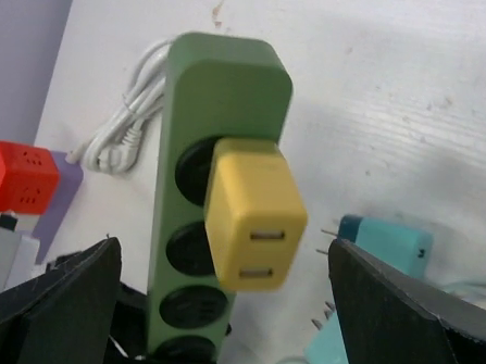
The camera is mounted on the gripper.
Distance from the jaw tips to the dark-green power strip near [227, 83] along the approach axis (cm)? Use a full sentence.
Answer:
The fingertips would come level with the dark-green power strip near [227, 83] after a forward move of 4.3cm.
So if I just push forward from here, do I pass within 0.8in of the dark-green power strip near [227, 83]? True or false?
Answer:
False
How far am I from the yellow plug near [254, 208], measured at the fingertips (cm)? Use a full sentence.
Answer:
Measured from the fingertips, the yellow plug near [254, 208] is 2.4cm away.
